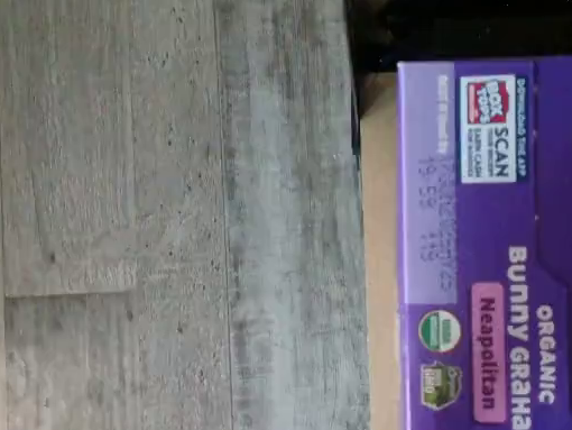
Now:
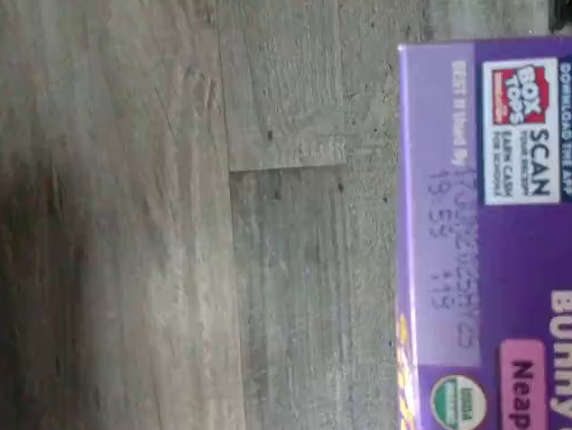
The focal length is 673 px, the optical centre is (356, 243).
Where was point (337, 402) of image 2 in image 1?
out of view
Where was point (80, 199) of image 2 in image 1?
out of view
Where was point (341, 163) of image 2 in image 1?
[131, 289]
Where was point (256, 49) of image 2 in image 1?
[40, 165]
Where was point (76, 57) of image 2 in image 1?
out of view
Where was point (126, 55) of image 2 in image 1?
out of view
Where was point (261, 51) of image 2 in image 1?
[47, 166]
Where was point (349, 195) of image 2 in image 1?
[139, 325]
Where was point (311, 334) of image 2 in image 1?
out of view
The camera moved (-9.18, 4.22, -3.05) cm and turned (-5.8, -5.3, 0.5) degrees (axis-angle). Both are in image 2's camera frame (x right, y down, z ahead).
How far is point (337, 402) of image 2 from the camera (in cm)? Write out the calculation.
In image 1: out of view, so can't triangulate
Estimated depth ≈ 48.4 cm
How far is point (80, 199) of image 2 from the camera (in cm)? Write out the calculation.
In image 1: out of view, so can't triangulate
Estimated depth ≈ 49.6 cm
